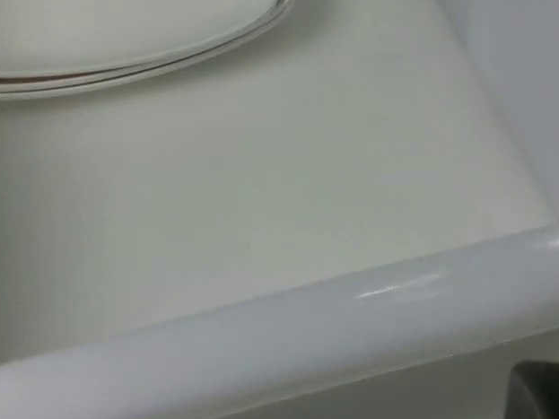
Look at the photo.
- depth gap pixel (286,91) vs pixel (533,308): 23.0 cm
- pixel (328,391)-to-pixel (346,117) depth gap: 8.5 cm
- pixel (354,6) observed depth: 53.1 cm
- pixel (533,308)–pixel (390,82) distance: 25.5 cm
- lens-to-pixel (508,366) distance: 40.5 cm
